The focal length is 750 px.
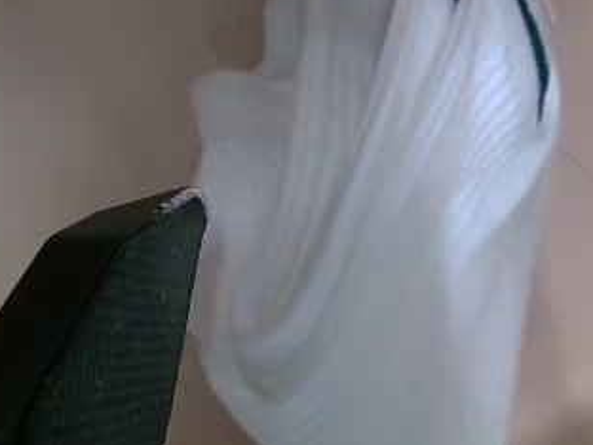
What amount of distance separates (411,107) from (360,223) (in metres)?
0.02

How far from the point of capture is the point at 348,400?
12.1 cm

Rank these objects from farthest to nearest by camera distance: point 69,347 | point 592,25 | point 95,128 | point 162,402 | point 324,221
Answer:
1. point 592,25
2. point 95,128
3. point 324,221
4. point 162,402
5. point 69,347

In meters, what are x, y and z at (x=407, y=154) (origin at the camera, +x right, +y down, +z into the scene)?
(0.019, -0.011, 0.123)

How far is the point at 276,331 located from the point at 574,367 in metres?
0.13

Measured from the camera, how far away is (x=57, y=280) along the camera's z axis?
0.07 meters

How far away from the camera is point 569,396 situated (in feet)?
0.68

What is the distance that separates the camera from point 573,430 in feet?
0.66

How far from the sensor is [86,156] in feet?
0.48

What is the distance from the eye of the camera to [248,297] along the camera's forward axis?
0.12 meters

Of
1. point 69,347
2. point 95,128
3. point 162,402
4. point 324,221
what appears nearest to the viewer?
point 69,347

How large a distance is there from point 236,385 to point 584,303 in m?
0.12

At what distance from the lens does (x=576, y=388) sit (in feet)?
0.69

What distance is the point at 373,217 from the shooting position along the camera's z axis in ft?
0.40

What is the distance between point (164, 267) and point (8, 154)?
69 mm

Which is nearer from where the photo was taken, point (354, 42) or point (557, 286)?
point (354, 42)

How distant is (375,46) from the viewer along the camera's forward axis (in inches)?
5.18

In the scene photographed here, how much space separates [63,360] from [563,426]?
17.2 centimetres

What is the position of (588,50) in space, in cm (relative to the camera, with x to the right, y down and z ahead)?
(7.9, -4.6, 19.0)

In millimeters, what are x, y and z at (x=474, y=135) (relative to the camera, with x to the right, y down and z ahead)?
(31, -15, 126)

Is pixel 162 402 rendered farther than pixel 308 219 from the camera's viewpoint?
No

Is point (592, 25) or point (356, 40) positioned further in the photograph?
point (592, 25)
